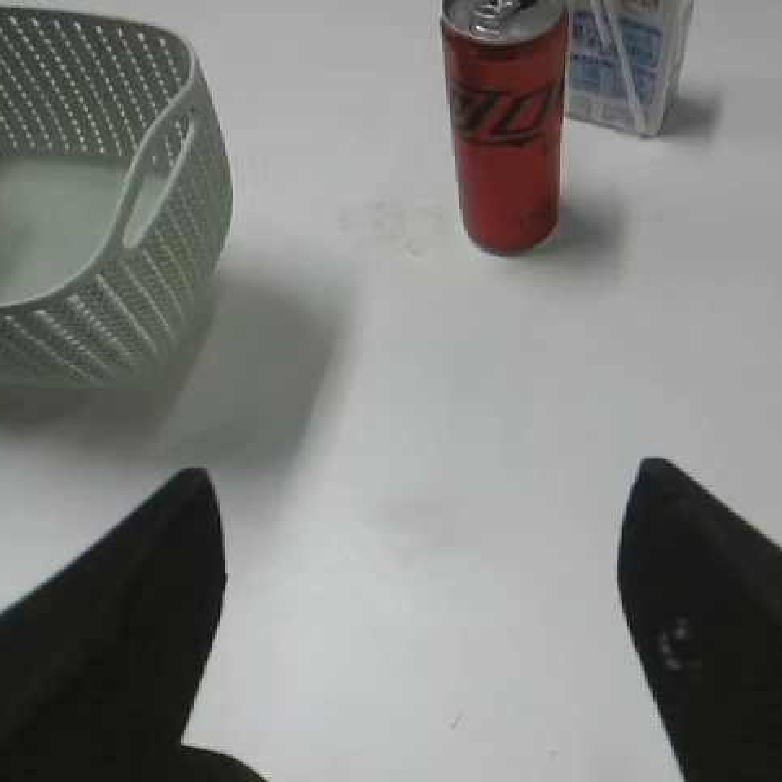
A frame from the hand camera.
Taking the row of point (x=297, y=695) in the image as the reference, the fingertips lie above it.
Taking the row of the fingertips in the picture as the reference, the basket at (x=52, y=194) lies above it.
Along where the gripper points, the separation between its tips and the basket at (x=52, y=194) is 339 millimeters.
